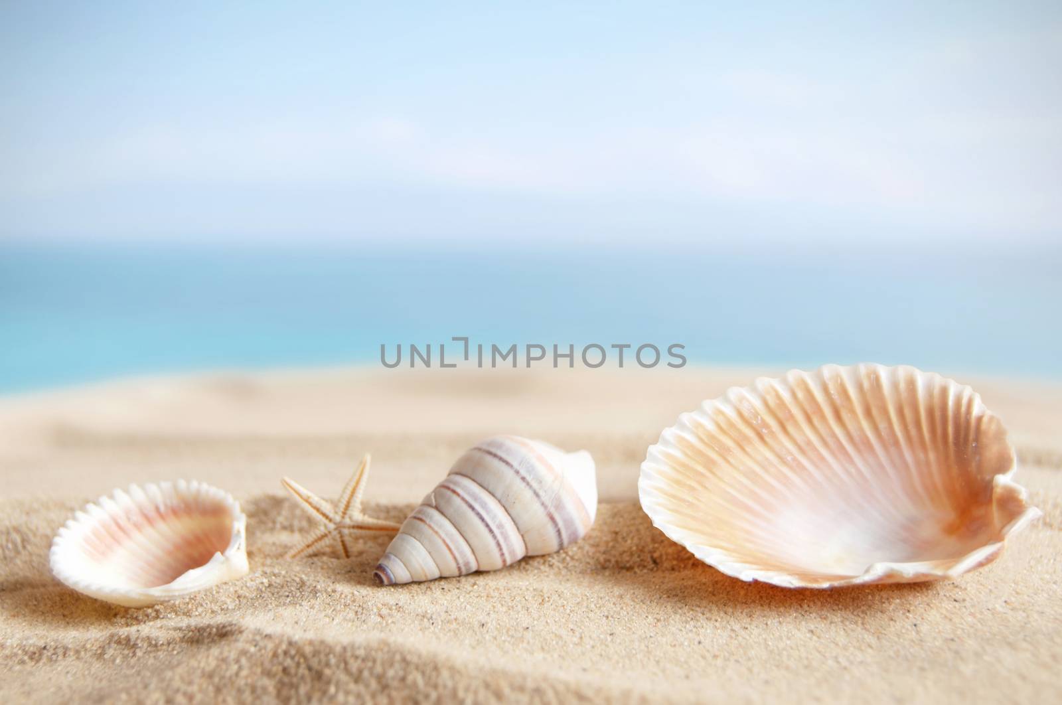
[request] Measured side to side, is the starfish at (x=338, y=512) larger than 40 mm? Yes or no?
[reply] No.
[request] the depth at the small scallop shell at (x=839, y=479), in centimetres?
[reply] Approximately 17.4 cm.
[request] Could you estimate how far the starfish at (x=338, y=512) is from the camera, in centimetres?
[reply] Roughly 17.8 cm from the viewpoint.
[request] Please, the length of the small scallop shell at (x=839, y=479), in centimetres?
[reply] About 6.2 cm, I think.
